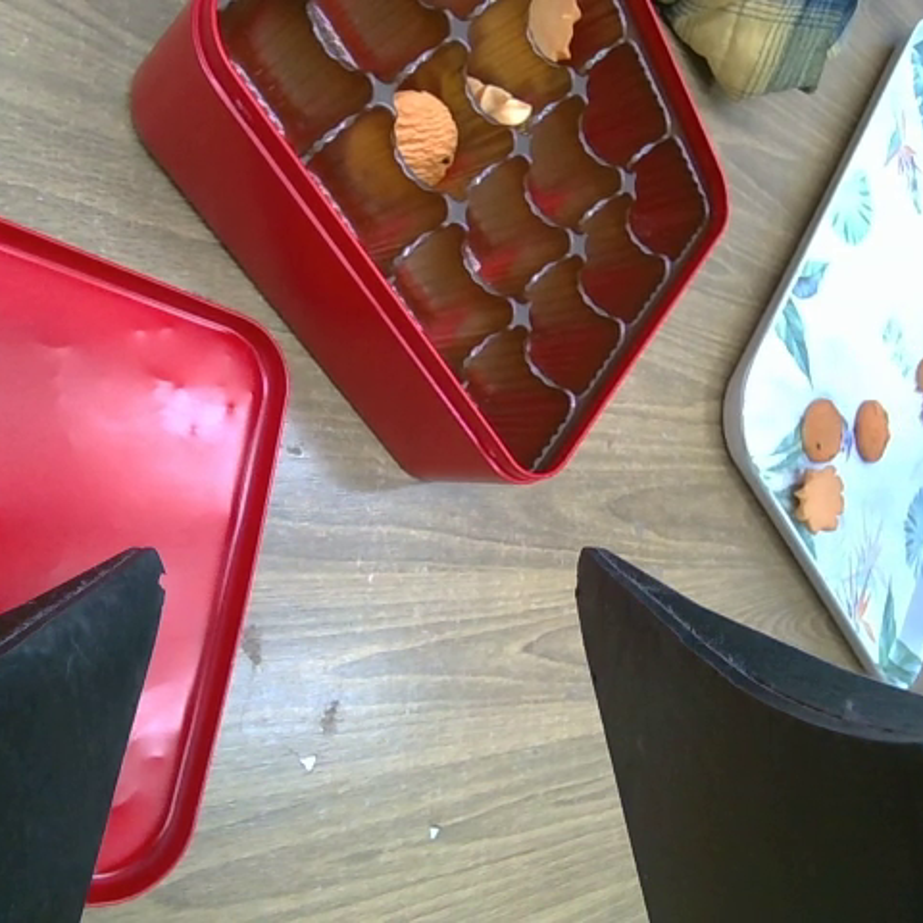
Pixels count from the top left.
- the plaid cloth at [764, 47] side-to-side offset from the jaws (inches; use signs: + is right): 8
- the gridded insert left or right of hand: right
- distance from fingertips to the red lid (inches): 5
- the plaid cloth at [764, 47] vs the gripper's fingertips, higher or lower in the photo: higher
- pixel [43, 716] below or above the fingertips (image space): below
